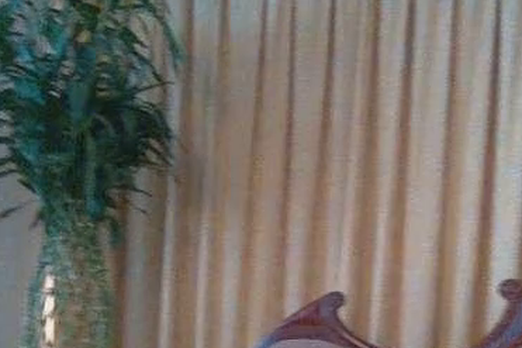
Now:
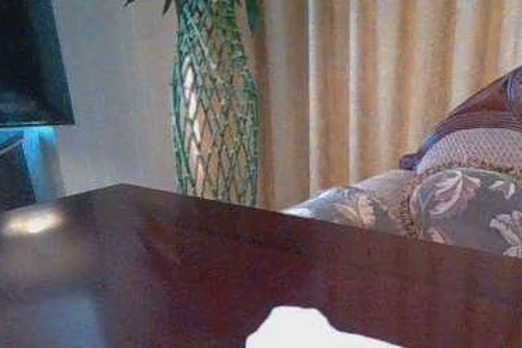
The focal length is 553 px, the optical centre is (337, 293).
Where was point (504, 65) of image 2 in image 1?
[325, 288]
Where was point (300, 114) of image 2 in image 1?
[153, 319]
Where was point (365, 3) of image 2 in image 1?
[215, 232]
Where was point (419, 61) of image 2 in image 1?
[260, 280]
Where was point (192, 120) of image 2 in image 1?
[44, 321]
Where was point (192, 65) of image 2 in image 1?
[51, 274]
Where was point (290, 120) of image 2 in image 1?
[144, 323]
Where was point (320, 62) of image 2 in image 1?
[174, 276]
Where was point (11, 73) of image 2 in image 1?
out of view
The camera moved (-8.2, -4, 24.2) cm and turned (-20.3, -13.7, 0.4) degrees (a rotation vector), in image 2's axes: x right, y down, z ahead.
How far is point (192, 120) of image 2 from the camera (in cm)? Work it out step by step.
Match in image 1: (44, 321)
Lens distortion: small
Corrected for the turn = (44, 321) rotated by (20.3, 13.7, -0.4) degrees = (189, 127)
Disparity in y = 127 − 120 = 7 px, too small to triangulate
Estimated depth ≈ 199.1 cm
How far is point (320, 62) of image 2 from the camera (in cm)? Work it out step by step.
Match in image 1: (174, 276)
Lens distortion: small
Corrected for the turn = (174, 276) rotated by (20.3, 13.7, -0.4) degrees = (304, 74)
Disparity in x = 304 − 320 = -16 px
Pixels from centre = 304 − 337 = -33 px
Depth = (focal length × move right − pixels from centre × move ahead) / disparity = (553 × (-8.2) − (-33) × 24.2) / (-16) = (-4534.6 − (-798.6)) / (-16) = -3736 / (-16) = 233.5 cm
